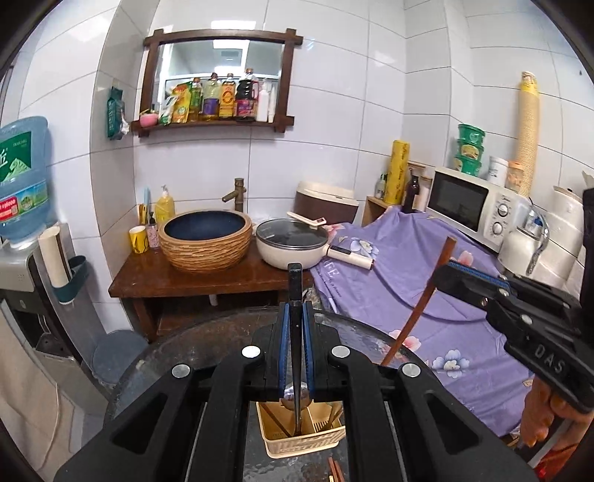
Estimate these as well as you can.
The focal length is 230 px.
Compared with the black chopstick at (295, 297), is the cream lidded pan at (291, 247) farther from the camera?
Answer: Yes
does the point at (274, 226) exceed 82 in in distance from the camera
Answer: No
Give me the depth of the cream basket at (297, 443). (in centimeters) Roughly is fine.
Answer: 23 cm
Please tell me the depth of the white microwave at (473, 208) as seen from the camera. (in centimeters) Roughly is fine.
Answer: 72 cm
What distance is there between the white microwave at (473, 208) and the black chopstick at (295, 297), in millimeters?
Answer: 957 mm
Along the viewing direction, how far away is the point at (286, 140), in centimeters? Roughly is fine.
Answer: 104 cm
